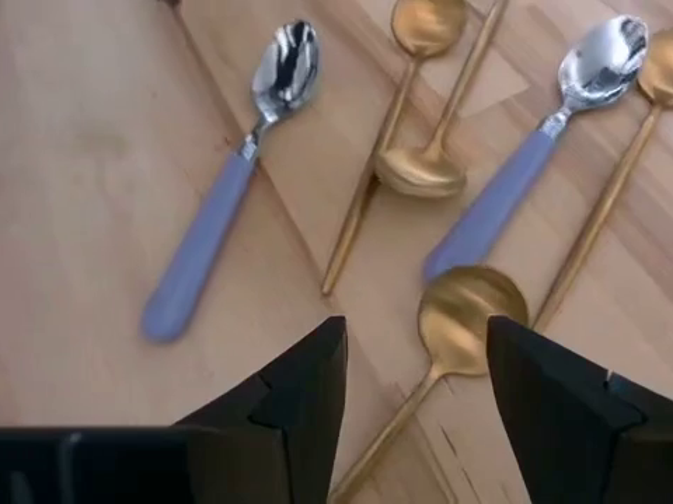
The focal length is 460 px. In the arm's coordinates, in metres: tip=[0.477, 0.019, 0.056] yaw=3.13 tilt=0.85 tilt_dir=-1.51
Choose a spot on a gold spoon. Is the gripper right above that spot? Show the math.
Gold spoon: pixel (468, 315)
Where the gripper would land: (425, 385)
Offset right in the picture ~ 0.016 m
Offset up in the picture ~ 0.019 m
Picture right, in the arm's axes = (cos(yaw), sin(yaw)) = (cos(3.13), sin(3.13)) = (-1.000, 0.012)
Picture up, in the arm's axes = (-sin(yaw), cos(yaw)) = (-0.012, -1.000)
Move = offset right * picture right + offset up * picture up = 0.016 * (-1.000, 0.012) + 0.019 * (-0.012, -1.000) = (-0.016, -0.019) m
Goal = tip + move = (0.477, 0.019) + (-0.016, -0.019) = (0.461, 0.000) m
Length of the move = sqrt((-0.016)**2 + (-0.019)**2) = 0.025 m
Lined up (within 0.02 m)? 0.025 >= 0.02, so no
